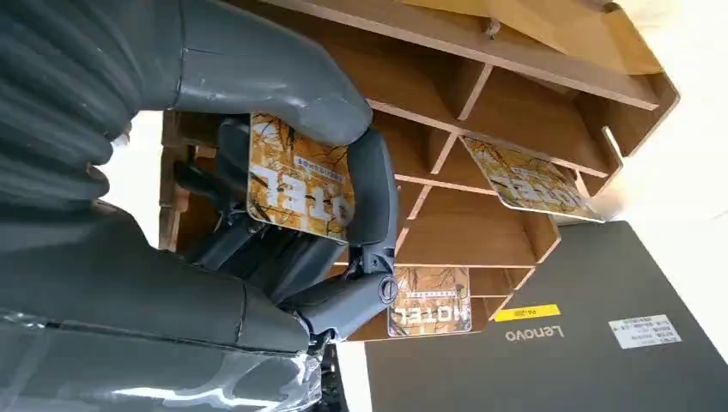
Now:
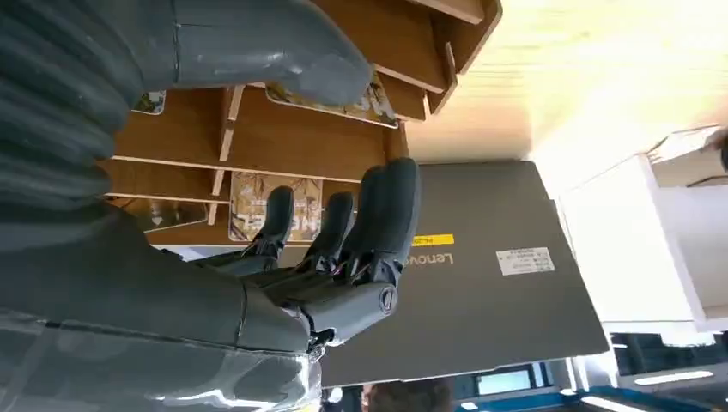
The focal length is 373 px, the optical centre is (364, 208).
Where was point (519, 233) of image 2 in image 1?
[629, 299]
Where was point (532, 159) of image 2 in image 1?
[623, 218]
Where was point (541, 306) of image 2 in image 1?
[676, 385]
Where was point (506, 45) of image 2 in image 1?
hidden
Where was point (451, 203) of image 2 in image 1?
[548, 270]
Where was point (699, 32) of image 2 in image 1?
out of view
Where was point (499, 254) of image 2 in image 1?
[612, 324]
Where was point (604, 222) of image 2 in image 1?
[711, 280]
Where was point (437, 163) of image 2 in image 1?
hidden
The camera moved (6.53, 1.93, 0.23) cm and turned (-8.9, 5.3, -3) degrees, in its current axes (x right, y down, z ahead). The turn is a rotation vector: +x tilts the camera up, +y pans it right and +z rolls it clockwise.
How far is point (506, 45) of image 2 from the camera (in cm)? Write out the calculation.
Same point in image 1: hidden, so can't triangulate
Estimated depth ≈ 27.9 cm
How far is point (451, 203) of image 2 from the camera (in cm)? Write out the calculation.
Same point in image 1: (548, 270)
Lens distortion: small
Without the rotation = (548, 270) rotated by (8.9, -5.3, 3) degrees = (503, 218)
Parallax in x = 503 - 451 = 52 px
Pixels from centre = 503 - 364 = 139 px
Depth = (focal length · move right - pixels from centre · move ahead) / parallax = (373 · 6.53 - 139 · 0.23) / 52 = (2435.69 - 31.97) / 52 = 2403.72 / 52 = 46.2 cm
